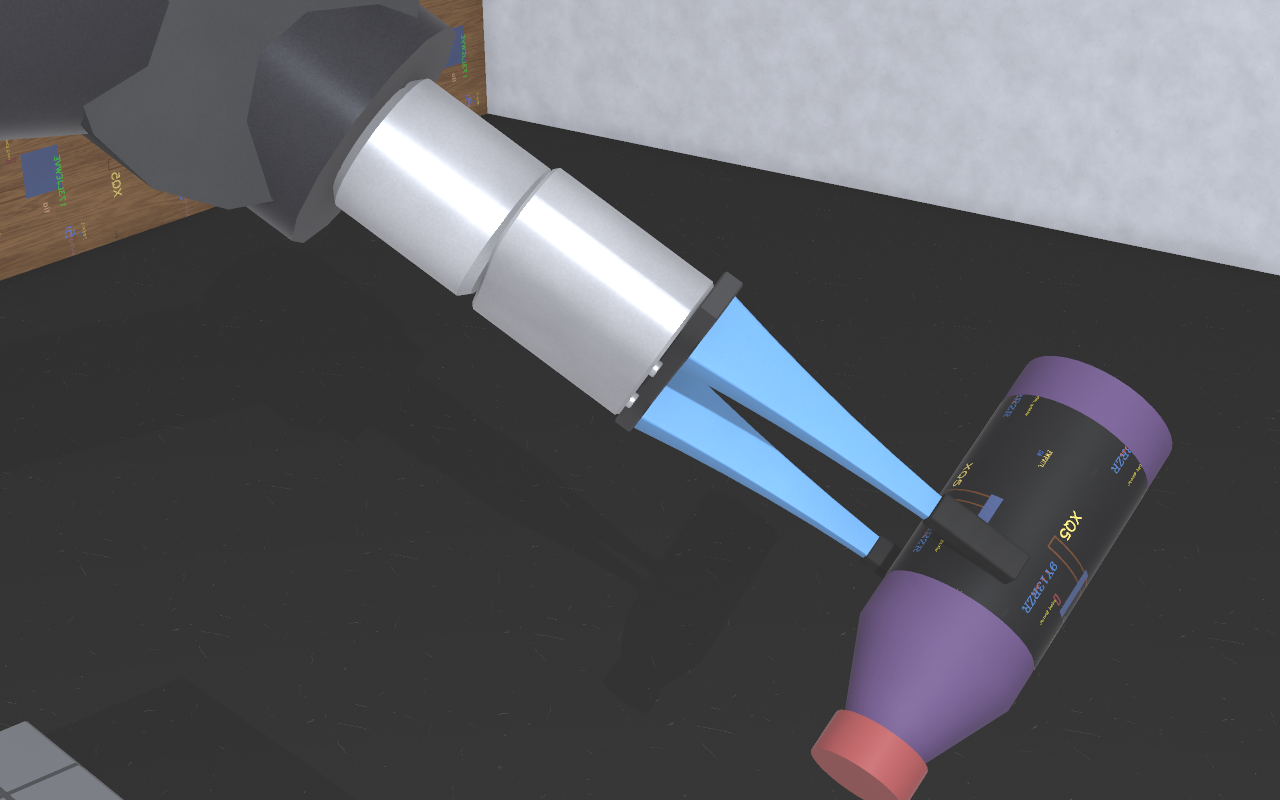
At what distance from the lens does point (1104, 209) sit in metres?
3.478

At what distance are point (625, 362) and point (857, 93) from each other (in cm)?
319.8

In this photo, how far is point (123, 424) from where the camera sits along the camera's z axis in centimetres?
285.4

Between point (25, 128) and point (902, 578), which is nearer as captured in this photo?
point (25, 128)

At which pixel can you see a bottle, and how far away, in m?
(959, 615), 0.567 m

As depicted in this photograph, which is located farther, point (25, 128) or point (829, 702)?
point (829, 702)

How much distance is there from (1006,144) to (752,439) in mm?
3023

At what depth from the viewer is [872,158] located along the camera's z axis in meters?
3.728

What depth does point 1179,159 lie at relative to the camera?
11.043 feet

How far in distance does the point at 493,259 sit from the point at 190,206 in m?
3.216

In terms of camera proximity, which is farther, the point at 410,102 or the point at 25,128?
the point at 410,102

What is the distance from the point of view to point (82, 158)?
11.371 ft

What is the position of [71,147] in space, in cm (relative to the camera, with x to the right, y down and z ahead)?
(-94.4, -41.9, 344.3)

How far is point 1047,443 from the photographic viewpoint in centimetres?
58.8

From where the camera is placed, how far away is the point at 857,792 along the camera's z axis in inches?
22.99

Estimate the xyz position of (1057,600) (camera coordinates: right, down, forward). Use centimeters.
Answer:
(11.7, 5.6, 57.9)

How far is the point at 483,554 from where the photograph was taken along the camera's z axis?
248.8 centimetres

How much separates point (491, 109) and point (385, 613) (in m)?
2.076
